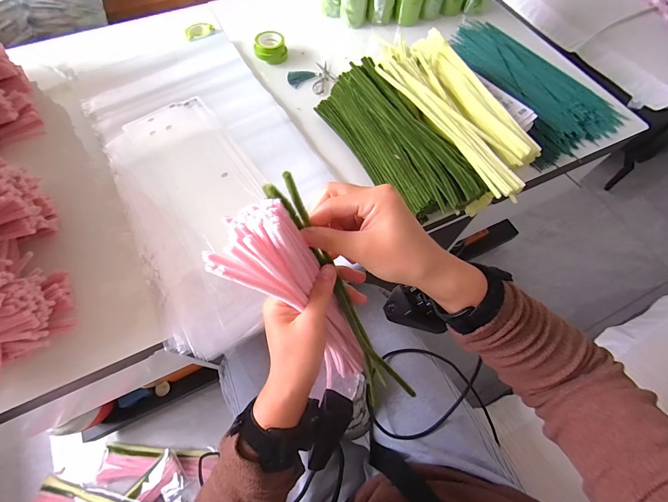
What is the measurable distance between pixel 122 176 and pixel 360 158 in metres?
0.400

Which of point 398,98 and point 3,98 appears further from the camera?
point 3,98

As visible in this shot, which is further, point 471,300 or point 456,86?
point 456,86

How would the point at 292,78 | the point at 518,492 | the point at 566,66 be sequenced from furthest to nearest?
the point at 566,66
the point at 292,78
the point at 518,492

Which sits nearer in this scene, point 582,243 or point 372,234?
point 372,234

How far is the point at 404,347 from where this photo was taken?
1.662 feet

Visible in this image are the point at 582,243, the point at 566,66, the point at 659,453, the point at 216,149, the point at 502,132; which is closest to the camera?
the point at 659,453

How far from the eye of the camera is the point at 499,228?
103.0cm

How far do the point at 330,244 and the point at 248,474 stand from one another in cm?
19.6

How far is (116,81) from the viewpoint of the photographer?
625 millimetres

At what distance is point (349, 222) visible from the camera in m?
0.257

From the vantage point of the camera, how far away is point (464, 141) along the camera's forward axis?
0.461 metres

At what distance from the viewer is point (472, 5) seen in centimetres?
78.0

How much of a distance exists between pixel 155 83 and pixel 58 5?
1216 mm

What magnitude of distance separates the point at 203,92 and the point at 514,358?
26.56 inches

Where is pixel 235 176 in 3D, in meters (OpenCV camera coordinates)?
(-0.164, -0.125, 0.515)

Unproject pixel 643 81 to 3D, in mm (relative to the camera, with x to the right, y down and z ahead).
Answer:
(1031, -563, 1027)

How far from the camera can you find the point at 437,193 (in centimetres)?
44.9

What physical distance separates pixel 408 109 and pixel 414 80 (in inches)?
2.29

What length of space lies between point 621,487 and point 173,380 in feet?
2.846

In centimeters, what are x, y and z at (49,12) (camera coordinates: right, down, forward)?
(-117.1, -97.9, 126.7)

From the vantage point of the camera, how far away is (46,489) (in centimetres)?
76.1

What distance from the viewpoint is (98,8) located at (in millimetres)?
1356
